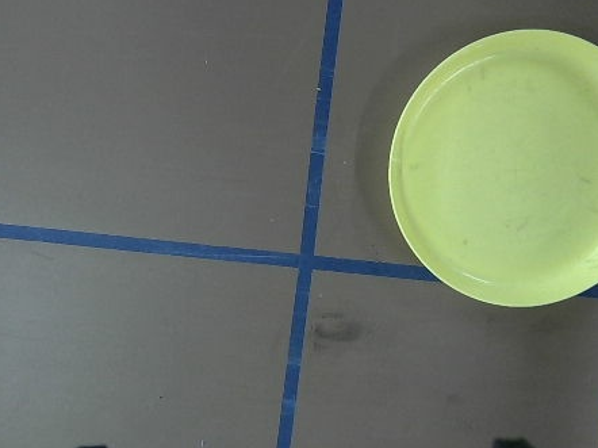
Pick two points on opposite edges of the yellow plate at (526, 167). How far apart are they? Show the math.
True span: about 18.6 cm
Edges: (525, 30), (525, 306)
Span in pixels = 306 - 30 = 276 px
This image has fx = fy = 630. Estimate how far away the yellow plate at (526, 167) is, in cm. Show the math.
Depth = focal length * true span / span in pixels = 630 * 18.6 / 276 = 42.5 cm
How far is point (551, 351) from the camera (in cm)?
44.9
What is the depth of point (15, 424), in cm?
45.3
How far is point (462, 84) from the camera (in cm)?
42.6
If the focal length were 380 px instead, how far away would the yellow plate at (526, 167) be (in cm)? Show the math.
Depth = focal length * true span / span in pixels = 380 * 18.6 / 276 = 25.6 cm
